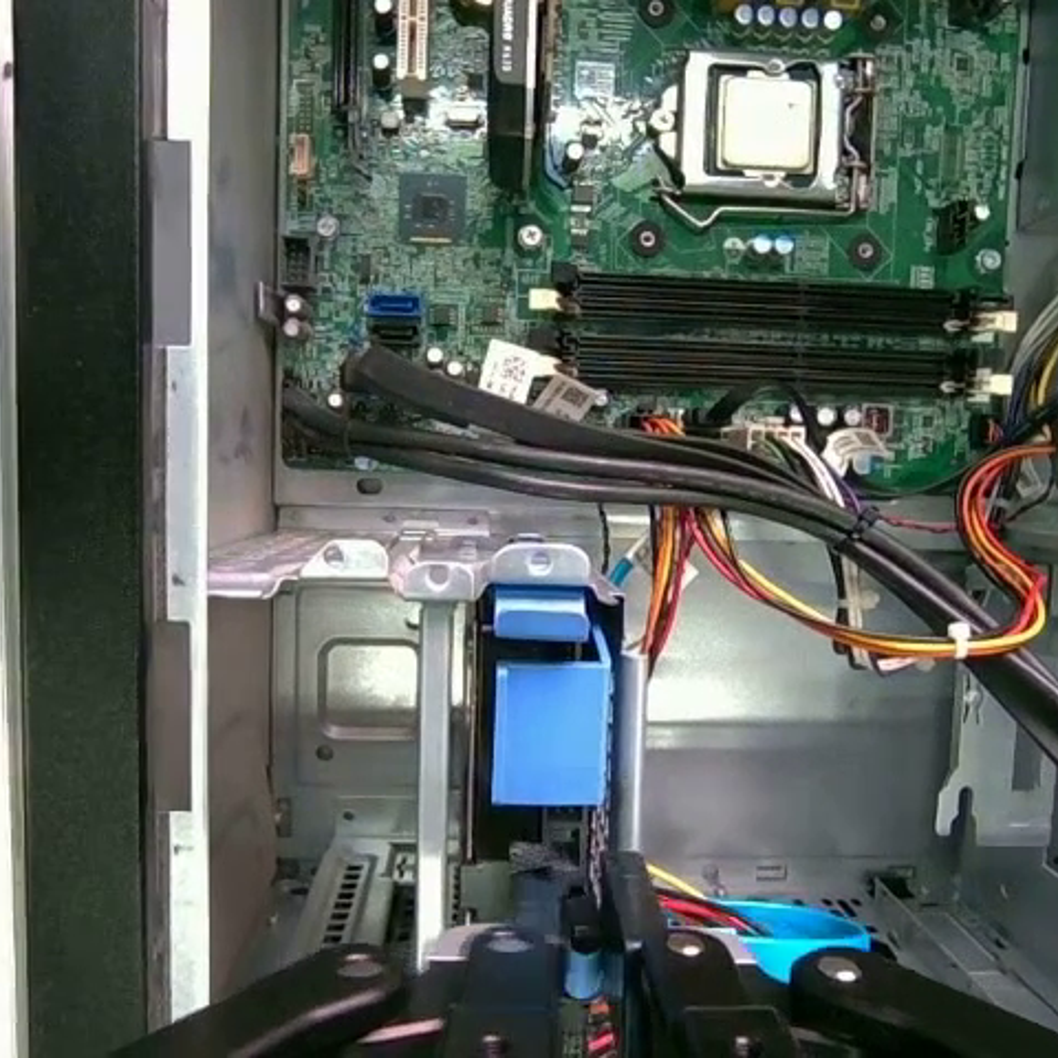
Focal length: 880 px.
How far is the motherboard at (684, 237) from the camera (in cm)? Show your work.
Physical size ≈ 24.3 cm
Opposite edges: (284, 230), (1004, 244)
Apparent size = √((1004 − 284)² + (244 − 230)²) = 720 px
Depth = focal length × physical size / apparent size = 880 × 24.3 / 720 = 29.7 cm
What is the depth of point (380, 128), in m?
0.280
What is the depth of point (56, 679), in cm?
13.4
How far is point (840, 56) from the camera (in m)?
0.288
